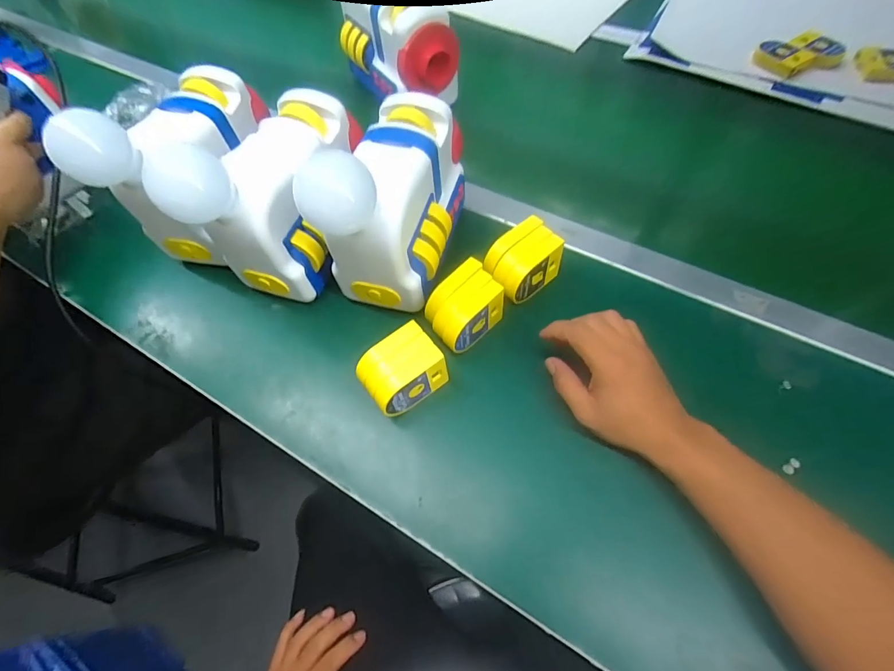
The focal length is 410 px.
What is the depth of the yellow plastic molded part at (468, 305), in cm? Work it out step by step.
Endpoints: (435, 333), (495, 279)
Actual span ≈ 8.3 cm
Span in the image = √((495 − 435)² + (333 − 279)²) = 81 px
Depth = focal length × actual span ÷ span in the image = 410 × 8.3 ÷ 81 = 42.0 cm
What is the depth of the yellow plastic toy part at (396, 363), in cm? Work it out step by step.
Endpoints: (369, 394), (436, 344)
Actual span ≈ 7.9 cm
Span in the image = √((436 − 369)² + (394 − 344)²) = 84 px
Depth = focal length × actual span ÷ span in the image = 410 × 7.9 ÷ 84 = 38.6 cm
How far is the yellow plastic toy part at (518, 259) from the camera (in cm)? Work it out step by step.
Endpoints: (497, 281), (557, 234)
Actual span ≈ 8.3 cm
Span in the image = √((557 − 497)² + (281 − 234)²) = 76 px
Depth = focal length × actual span ÷ span in the image = 410 × 8.3 ÷ 76 = 44.8 cm
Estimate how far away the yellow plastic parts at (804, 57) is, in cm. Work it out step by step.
Endpoints: (755, 65), (843, 45)
Actual span ≈ 14.1 cm
Span in the image = √((843 − 755)² + (65 − 45)²) = 90 px
Depth = focal length × actual span ÷ span in the image = 410 × 14.1 ÷ 90 = 64.2 cm
